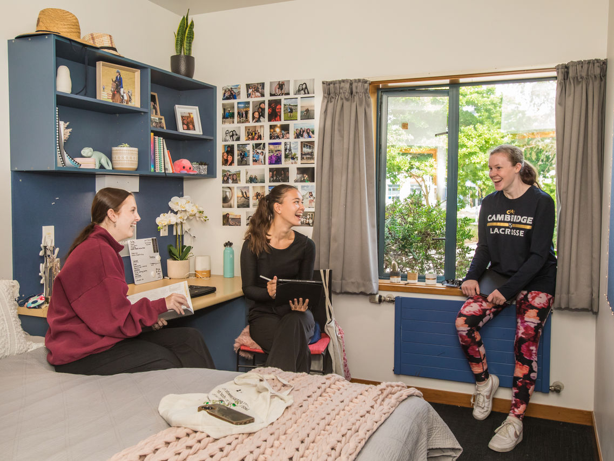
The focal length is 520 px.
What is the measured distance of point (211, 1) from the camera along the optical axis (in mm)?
3609

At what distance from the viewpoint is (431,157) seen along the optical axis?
3460 mm

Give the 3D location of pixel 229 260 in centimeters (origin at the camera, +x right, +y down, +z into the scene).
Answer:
(-56, 21, 374)

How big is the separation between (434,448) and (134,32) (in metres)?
3.14

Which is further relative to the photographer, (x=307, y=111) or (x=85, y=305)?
(x=307, y=111)

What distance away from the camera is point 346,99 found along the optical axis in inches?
133

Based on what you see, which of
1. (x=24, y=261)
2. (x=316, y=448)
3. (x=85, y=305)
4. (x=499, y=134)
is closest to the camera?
(x=316, y=448)

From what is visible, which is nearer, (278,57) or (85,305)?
(85,305)

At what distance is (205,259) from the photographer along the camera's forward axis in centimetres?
376

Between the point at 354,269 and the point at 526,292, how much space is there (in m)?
1.04

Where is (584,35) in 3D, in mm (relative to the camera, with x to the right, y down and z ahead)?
(1584, -1111, 2939)

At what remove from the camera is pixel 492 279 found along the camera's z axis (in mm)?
3056

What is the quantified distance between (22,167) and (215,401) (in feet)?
5.94

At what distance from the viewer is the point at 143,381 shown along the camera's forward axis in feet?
6.34

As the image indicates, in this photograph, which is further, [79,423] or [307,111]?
[307,111]

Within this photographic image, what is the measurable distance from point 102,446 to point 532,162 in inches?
114

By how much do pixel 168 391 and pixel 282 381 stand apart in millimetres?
403

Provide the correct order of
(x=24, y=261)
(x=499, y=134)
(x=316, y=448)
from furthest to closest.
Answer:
(x=499, y=134) → (x=24, y=261) → (x=316, y=448)

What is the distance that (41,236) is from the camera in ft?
9.43

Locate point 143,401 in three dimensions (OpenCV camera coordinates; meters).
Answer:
(-0.55, 0.58, 1.75)

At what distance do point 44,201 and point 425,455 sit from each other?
7.80ft

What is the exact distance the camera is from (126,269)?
11.3 ft

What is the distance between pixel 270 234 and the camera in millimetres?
3148
